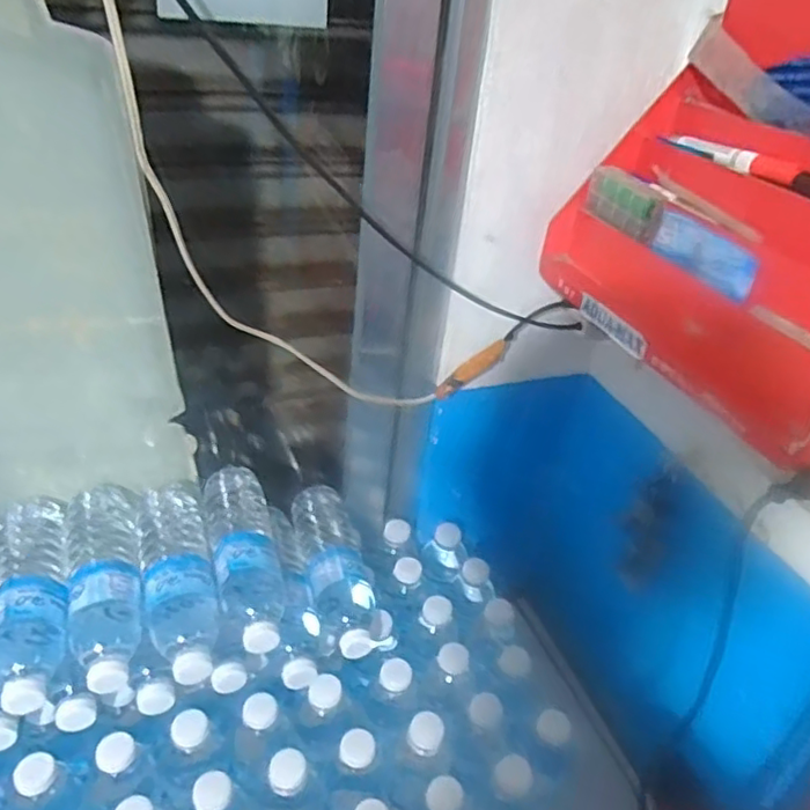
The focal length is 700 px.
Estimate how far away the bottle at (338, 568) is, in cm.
75.2
